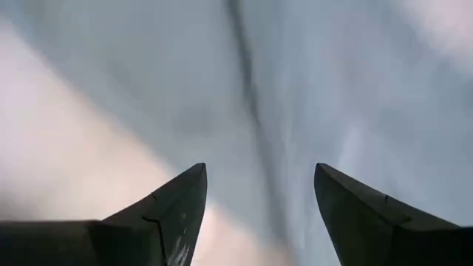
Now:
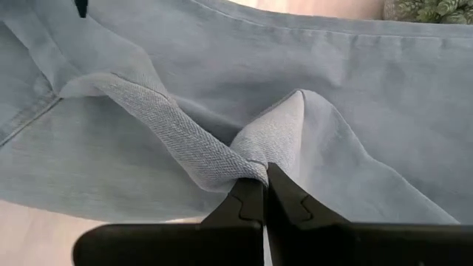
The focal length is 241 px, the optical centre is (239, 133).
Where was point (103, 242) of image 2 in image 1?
on the gripper
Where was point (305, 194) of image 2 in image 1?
on the gripper
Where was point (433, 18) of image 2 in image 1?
out of view
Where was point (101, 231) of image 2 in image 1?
on the gripper
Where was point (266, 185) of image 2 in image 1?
on the gripper
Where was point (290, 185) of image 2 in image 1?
on the gripper
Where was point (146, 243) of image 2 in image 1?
on the gripper
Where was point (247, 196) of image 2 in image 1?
on the gripper
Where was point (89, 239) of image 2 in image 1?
on the gripper
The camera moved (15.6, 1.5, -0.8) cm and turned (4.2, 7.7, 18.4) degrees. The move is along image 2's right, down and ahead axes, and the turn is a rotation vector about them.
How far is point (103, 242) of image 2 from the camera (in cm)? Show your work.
Same point in image 1: it moves with the camera, so can't triangulate
Depth: about 3.5 cm
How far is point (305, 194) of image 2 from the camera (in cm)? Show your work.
Same point in image 1: it moves with the camera, so can't triangulate
Depth: about 7.4 cm
